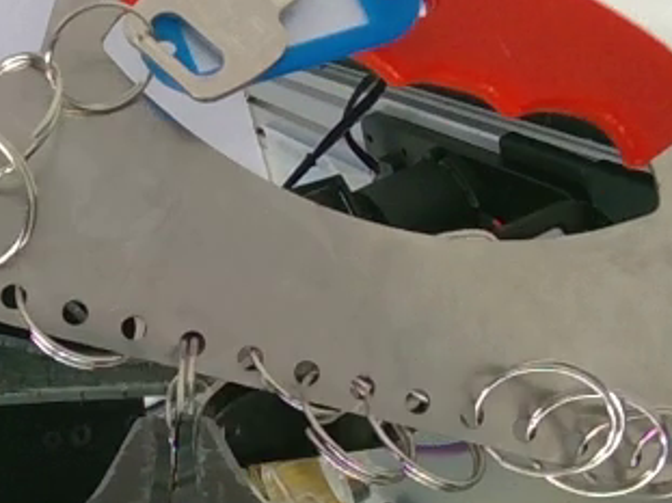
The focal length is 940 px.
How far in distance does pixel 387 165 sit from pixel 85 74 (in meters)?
0.459

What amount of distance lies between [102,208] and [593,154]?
334mm

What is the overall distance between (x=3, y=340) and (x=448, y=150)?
39.3 cm

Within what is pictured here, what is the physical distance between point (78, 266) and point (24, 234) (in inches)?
0.44

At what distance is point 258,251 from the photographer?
16.6cm

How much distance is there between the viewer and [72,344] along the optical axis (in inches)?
6.51

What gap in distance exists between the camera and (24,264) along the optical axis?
154mm

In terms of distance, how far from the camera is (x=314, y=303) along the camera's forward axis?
0.169 meters

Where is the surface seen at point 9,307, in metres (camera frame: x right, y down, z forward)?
(-0.058, 0.010, 0.158)

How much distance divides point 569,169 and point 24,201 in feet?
1.176

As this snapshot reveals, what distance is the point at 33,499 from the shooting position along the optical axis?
213 mm

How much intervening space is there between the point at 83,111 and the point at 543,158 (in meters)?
0.362

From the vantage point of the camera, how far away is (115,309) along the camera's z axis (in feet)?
0.526

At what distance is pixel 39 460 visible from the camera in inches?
8.43

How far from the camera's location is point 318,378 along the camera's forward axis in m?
0.169

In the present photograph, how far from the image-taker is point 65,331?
159mm

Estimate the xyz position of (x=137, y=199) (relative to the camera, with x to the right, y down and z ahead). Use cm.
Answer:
(-3.5, -0.9, 15.9)

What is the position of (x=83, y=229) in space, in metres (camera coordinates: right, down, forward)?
(-0.044, -0.004, 0.157)
